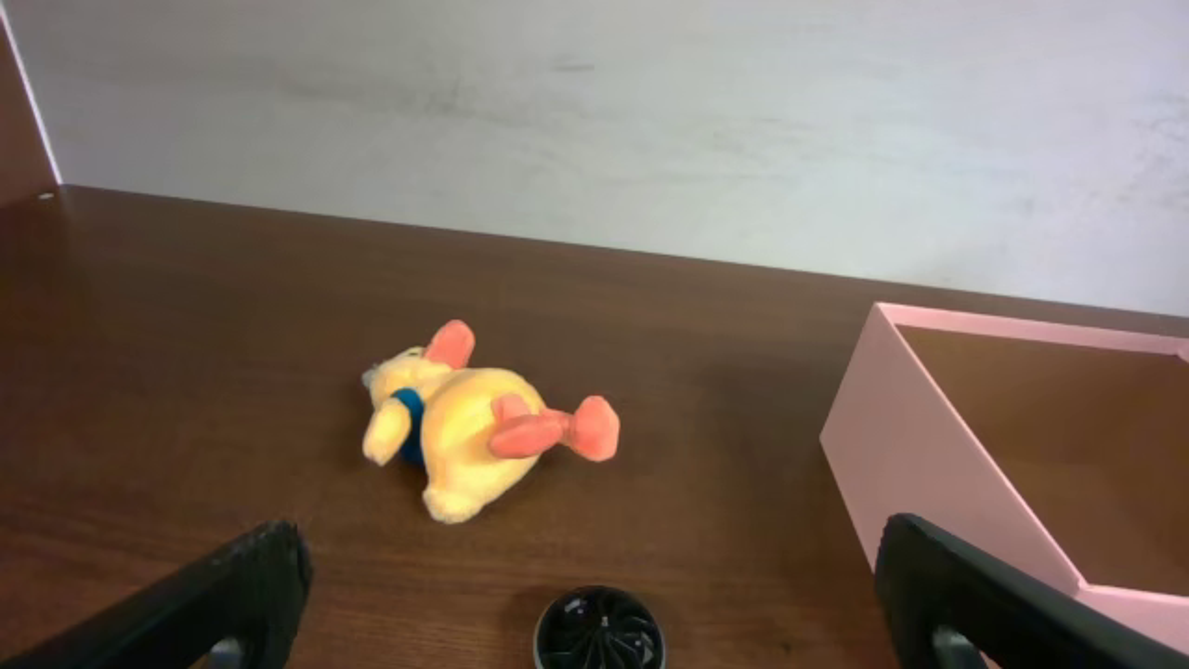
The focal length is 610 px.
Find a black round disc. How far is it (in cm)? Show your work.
Location: (597, 629)
Endpoints: (537, 627), (658, 627)
Apparent span = 658 − 537 = 121 px
Physical span ≈ 4.9 cm
Distance = focal length × physical span / apparent span = 610 × 4.9 / 121 = 24.7 cm
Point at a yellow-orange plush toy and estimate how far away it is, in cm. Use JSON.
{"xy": [465, 419], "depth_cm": 29.5}
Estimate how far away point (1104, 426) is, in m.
0.370
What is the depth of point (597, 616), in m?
0.246
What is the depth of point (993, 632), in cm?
6.9
